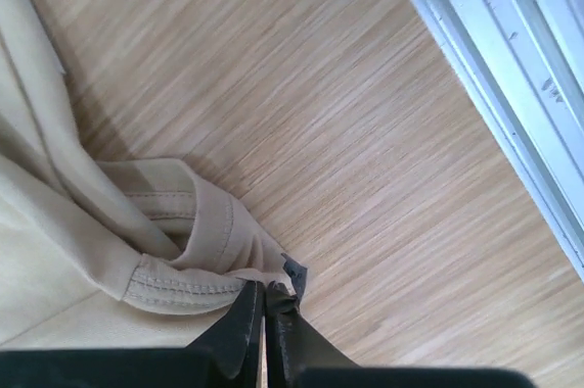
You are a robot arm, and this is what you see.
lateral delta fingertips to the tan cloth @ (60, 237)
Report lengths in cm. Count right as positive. -7.8
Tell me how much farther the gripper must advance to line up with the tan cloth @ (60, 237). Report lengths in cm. 1.7
